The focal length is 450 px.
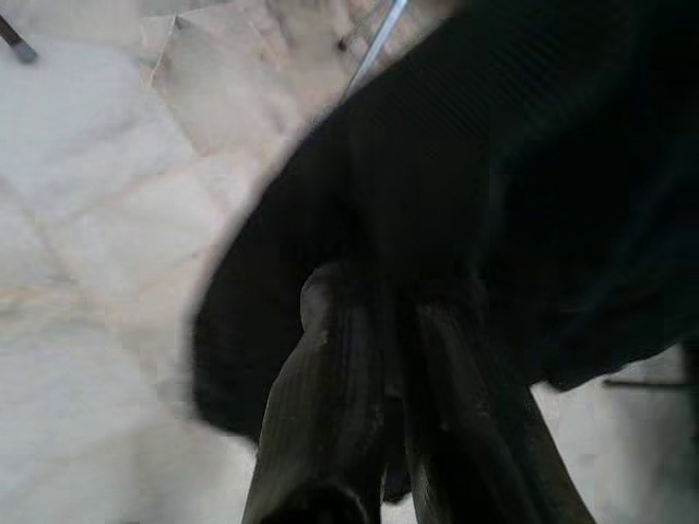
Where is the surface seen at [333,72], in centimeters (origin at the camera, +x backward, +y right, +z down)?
(-105.0, -4.7, -44.6)

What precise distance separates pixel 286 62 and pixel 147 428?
773mm

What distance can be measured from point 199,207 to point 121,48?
0.326 m

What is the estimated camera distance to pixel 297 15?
3.471ft

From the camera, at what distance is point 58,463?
529 mm

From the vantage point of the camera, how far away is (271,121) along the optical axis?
2.903 ft

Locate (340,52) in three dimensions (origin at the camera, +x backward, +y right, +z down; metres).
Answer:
(-1.094, -0.033, -0.513)

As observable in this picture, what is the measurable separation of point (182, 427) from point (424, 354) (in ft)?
2.056

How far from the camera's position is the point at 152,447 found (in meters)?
0.580

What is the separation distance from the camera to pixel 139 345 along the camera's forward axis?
61.4 centimetres

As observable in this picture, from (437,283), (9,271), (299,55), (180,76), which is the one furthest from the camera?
(299,55)

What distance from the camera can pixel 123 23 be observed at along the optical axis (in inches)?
31.38

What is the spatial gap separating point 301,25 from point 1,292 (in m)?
0.842

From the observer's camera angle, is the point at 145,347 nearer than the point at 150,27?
Yes

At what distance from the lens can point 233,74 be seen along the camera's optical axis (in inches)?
34.51

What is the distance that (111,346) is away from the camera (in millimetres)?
596

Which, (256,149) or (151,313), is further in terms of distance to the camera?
(256,149)

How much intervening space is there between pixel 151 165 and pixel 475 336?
2.472 feet

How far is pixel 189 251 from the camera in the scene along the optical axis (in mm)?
698

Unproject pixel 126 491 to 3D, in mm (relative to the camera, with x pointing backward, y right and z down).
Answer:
(-549, -282, 287)

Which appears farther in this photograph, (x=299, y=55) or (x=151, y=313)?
(x=299, y=55)

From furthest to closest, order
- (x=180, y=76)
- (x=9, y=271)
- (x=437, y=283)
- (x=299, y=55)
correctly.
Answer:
(x=299, y=55) → (x=180, y=76) → (x=9, y=271) → (x=437, y=283)

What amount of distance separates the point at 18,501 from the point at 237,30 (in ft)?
2.888
